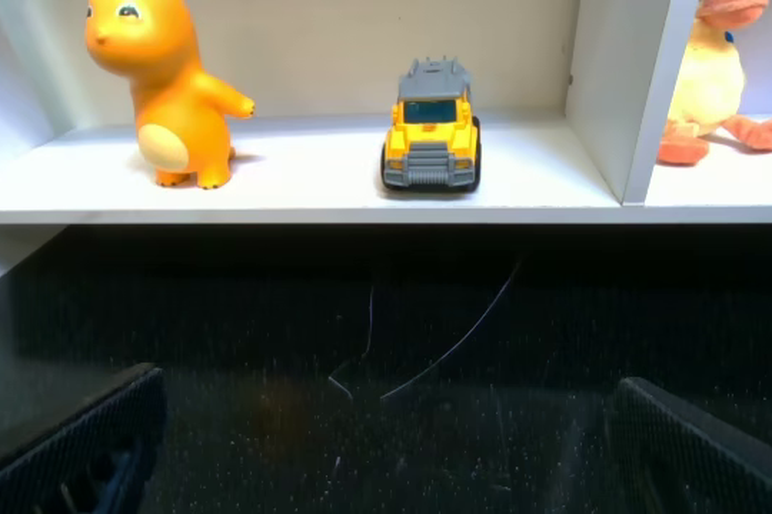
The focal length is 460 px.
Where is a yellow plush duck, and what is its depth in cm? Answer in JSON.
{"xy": [711, 76], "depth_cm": 31.0}
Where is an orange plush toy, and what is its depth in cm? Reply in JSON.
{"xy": [142, 42], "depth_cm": 28.7}
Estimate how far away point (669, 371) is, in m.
0.286
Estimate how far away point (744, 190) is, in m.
0.283
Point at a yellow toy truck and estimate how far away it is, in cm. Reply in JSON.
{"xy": [432, 149], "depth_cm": 28.1}
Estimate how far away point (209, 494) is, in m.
0.245
